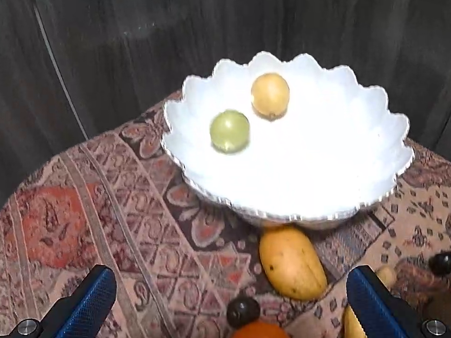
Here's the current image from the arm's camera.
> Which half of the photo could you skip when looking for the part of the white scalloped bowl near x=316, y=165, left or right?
left
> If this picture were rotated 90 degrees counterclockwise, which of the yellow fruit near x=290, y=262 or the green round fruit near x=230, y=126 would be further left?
the green round fruit
